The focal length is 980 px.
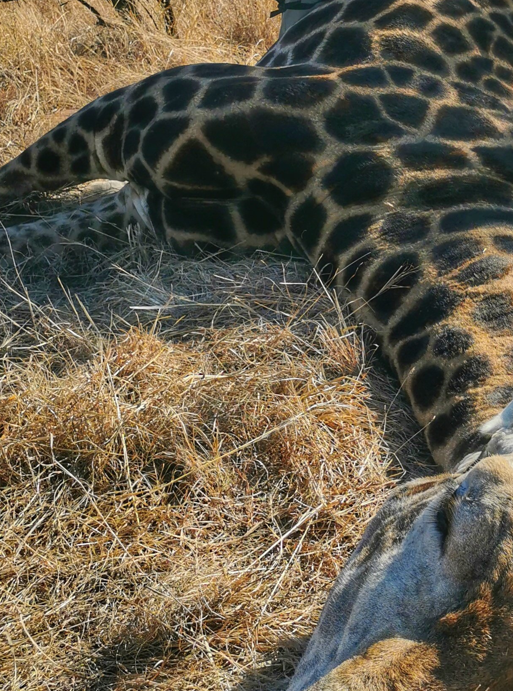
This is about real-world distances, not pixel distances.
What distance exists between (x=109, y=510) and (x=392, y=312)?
1.13 meters

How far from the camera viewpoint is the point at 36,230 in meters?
4.42

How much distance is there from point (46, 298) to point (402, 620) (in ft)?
8.41

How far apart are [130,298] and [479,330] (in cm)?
156

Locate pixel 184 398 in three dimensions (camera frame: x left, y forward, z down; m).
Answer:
(0.23, 3.25, 0.17)

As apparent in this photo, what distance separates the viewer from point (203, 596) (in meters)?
2.56

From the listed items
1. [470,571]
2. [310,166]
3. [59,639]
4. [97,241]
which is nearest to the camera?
[470,571]

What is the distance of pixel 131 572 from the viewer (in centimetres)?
268

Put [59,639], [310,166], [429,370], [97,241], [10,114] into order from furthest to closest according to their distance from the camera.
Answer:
1. [10,114]
2. [97,241]
3. [310,166]
4. [429,370]
5. [59,639]

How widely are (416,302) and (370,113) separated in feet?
3.12

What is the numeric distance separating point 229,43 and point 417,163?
3.63 m

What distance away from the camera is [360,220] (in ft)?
11.7

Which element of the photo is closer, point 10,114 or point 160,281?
point 160,281

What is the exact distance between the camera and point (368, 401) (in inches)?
130

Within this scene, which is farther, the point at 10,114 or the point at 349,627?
the point at 10,114

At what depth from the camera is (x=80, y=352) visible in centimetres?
355

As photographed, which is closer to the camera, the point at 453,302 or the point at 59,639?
the point at 59,639

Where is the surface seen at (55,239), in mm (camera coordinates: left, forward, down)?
(881, 4395, -471)

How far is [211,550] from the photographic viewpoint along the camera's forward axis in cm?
278

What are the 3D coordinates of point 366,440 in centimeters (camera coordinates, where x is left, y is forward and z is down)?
(-35, 312, 30)

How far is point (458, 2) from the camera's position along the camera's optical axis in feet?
14.9

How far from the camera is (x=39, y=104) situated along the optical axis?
611cm

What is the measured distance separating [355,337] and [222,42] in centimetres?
408
